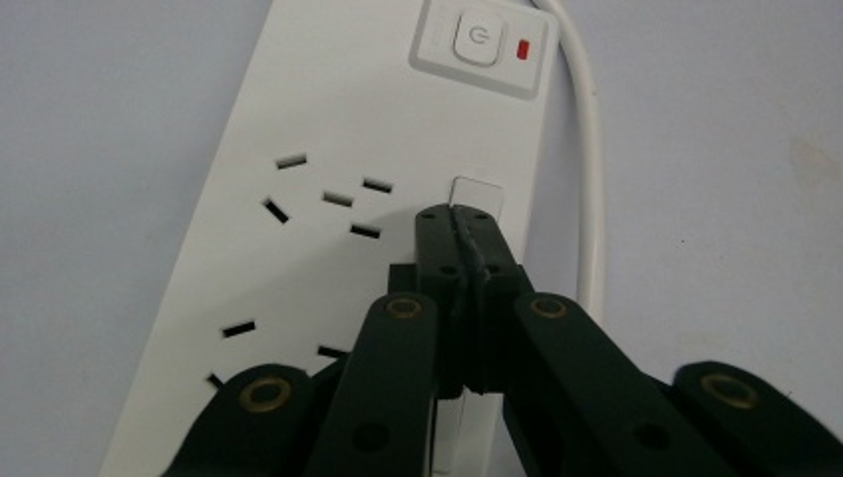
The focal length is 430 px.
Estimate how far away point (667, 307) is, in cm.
14.2
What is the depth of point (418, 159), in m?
0.117
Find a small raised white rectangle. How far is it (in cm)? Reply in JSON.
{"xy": [476, 197], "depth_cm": 11.7}
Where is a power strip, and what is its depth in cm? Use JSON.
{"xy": [329, 239], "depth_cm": 10.9}
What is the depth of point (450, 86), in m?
0.123
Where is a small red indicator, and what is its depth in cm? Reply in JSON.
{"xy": [523, 46], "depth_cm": 12.7}
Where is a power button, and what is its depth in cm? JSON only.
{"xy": [476, 38], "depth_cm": 12.5}
